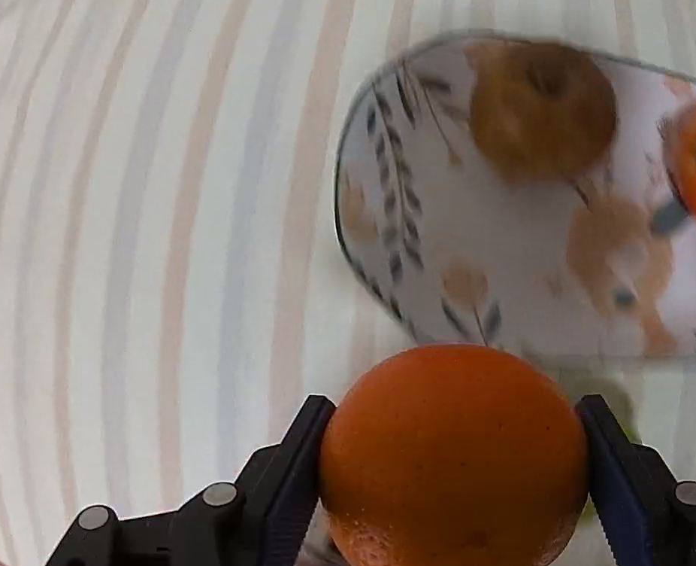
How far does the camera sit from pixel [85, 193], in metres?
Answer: It's 0.24 metres away.
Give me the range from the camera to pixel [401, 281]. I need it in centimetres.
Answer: It's roughly 20 centimetres from the lens.
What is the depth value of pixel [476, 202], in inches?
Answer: 8 inches or so.
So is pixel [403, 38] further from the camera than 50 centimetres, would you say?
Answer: no
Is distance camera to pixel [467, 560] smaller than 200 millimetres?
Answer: yes
